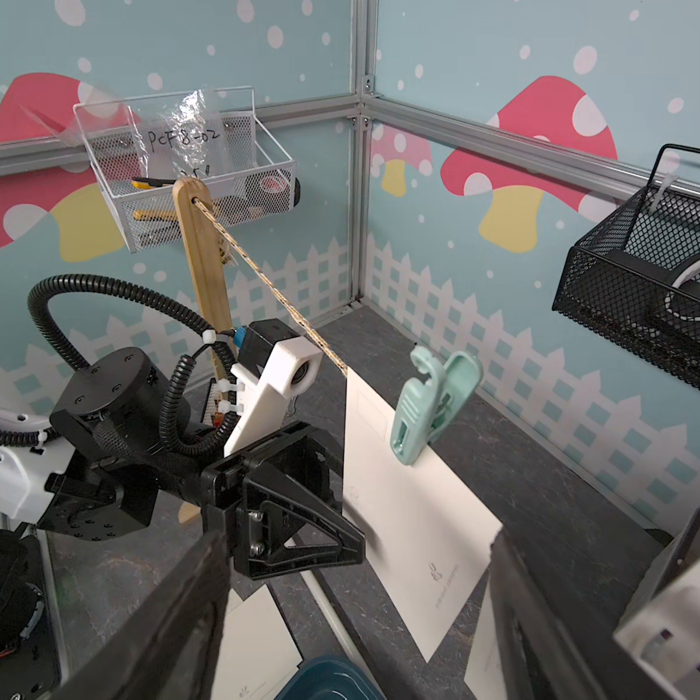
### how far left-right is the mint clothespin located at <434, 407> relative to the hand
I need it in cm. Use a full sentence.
For the fingers to line up with the mint clothespin located at <434, 407>, the hand should shift 2.9 centimetres right.

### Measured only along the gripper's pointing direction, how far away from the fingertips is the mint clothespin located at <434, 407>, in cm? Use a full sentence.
The fingertips would draw level with the mint clothespin located at <434, 407> after a forward move of 6.0 centimetres.

